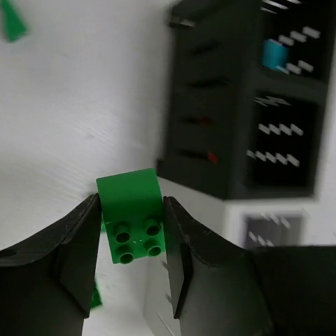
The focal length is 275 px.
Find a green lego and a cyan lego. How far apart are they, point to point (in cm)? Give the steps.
Green lego: pixel (130, 217), depth ≈ 14.1 cm
Cyan lego: pixel (274, 54), depth ≈ 24.6 cm
Gap across the image ≈ 18.1 cm
Depth gap = 24.6 - 14.1 = 10.5 cm
Distance = sqrt(gap across the image^2 + depth gap^2) = sqrt(18.1^2 + 10.5^2) = 20.9 cm
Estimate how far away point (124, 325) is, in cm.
34.6
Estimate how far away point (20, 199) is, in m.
0.275
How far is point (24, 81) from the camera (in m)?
0.262
